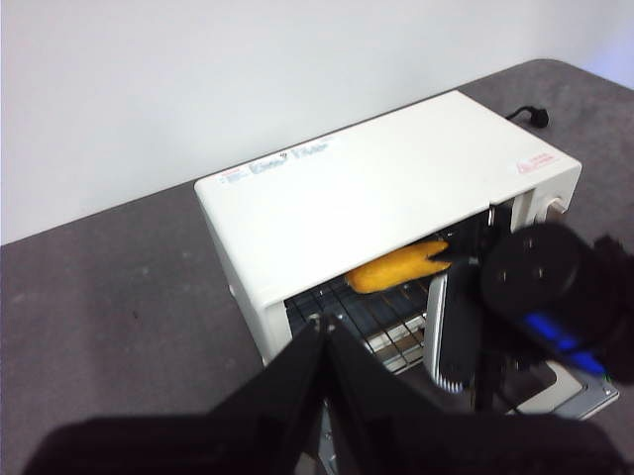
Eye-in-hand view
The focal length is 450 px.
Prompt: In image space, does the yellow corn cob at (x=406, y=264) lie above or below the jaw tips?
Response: Above.

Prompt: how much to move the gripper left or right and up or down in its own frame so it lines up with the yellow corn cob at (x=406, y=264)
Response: Right 7.9 centimetres / down 10.7 centimetres.

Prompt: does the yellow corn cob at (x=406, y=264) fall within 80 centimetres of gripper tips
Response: Yes.

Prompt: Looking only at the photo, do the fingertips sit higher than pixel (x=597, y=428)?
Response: Yes.

